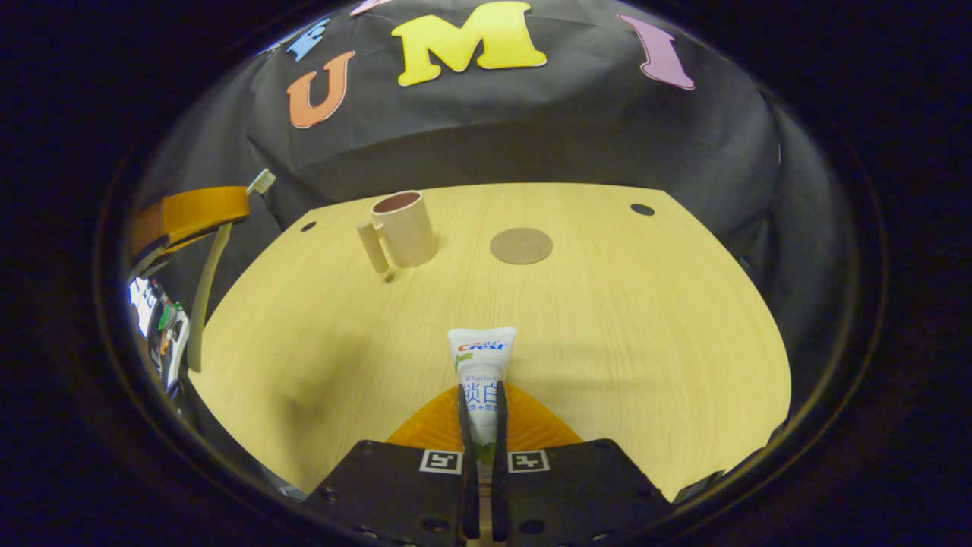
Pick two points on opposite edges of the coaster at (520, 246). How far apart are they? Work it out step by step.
Actual size ≈ 9.4 cm
Opposite edges: (490, 246), (553, 246)
Size in pixels = 553 − 490 = 63 px
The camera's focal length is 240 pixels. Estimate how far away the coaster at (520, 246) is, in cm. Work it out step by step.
Distance = focal length × actual size / size in pixels = 240 × 9.4 / 63 = 35.8 cm
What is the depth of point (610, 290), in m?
0.271
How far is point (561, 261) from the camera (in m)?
0.319
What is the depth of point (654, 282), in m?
0.268
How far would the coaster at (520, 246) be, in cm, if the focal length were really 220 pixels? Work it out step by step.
Distance = focal length × actual size / size in pixels = 220 × 9.4 / 63 = 32.8 cm
